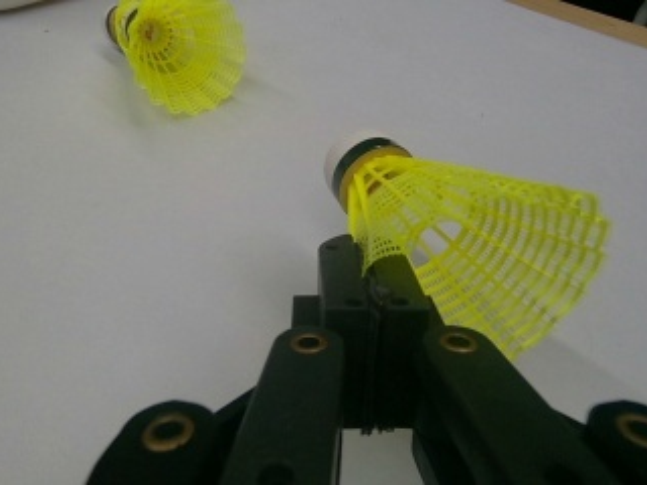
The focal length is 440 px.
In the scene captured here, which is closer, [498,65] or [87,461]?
[87,461]

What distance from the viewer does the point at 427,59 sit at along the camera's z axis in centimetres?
29.9

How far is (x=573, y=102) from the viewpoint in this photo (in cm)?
27.4

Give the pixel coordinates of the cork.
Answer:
(350, 156)

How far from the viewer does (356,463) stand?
0.134 m

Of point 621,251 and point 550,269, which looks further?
point 621,251

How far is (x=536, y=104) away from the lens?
0.886 feet

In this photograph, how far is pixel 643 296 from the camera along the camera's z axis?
18.1 cm

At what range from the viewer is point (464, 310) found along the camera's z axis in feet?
0.470

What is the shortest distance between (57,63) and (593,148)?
32.6 centimetres

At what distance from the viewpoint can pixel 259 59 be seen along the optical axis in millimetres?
288

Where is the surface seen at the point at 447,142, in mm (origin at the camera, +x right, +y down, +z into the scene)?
(67, -54, 240)

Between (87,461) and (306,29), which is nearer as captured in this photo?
(87,461)

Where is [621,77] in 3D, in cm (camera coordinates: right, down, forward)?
(20.1, -11.1, 29.7)

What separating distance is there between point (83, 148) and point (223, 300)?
0.400 feet

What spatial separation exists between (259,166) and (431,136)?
0.096m

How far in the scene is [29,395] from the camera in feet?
0.464

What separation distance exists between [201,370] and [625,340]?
0.158m
